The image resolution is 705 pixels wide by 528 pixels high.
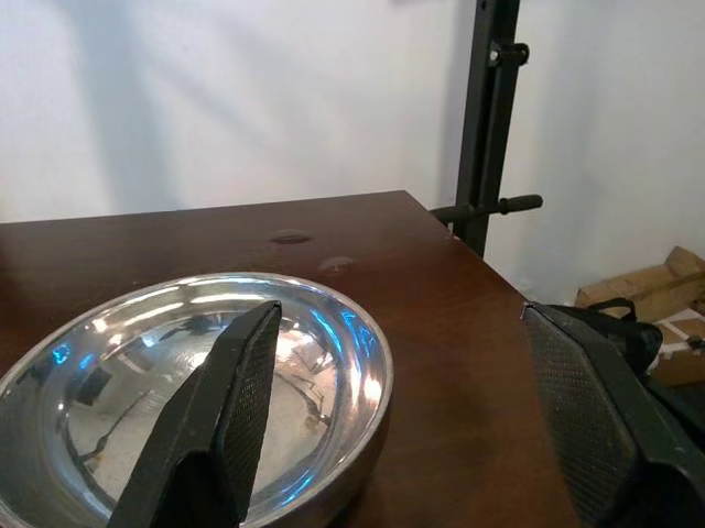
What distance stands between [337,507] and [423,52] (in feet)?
2.717

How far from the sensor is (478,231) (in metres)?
0.829

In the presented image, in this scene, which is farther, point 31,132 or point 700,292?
point 700,292

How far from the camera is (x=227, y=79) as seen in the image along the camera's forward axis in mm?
778

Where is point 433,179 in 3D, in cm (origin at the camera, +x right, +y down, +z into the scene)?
(17.5, -16.4, 96.0)

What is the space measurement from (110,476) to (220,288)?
4.47 inches

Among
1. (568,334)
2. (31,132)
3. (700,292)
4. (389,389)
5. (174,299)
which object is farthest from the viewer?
(700,292)

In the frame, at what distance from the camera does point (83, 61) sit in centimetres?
71.4

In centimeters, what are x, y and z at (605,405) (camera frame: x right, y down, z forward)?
(4.2, 2.5, 7.3)

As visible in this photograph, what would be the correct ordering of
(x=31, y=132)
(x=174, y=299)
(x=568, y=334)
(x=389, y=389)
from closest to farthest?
(x=568, y=334), (x=389, y=389), (x=174, y=299), (x=31, y=132)

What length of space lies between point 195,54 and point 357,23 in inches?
11.15

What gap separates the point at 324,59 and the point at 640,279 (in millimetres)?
1018

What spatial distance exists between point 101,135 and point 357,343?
2.400 ft

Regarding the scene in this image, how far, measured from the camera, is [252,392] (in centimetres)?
8.5

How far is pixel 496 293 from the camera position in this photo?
37.3 centimetres

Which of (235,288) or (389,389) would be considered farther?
(235,288)

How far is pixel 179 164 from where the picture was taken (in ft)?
2.703

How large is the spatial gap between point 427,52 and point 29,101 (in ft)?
2.259

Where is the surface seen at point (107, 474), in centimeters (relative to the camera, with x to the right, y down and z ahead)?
(-11.5, 10.3, 20.8)

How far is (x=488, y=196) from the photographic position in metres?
0.795

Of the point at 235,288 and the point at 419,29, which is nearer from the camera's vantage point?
the point at 235,288

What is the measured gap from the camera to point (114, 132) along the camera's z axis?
2.542 feet

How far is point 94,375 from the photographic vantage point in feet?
0.814
